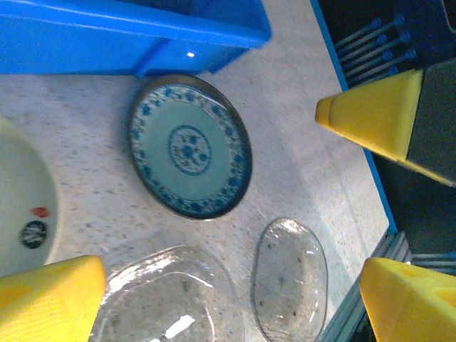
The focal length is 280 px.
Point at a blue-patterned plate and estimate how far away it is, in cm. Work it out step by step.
Position in the image: (189, 139)
Endpoints: (172, 75), (208, 218)
Apparent size = √((208 - 172)² + (218 - 75)²) = 147 px
Actual size ≈ 14.7 cm
Distance = focal length · actual size / apparent size = 280 · 14.7 / 147 = 28.0 cm
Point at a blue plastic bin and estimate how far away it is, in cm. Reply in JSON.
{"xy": [107, 37], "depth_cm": 18.3}
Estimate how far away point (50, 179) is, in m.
0.185
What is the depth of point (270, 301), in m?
0.320
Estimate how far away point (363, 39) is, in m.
0.613
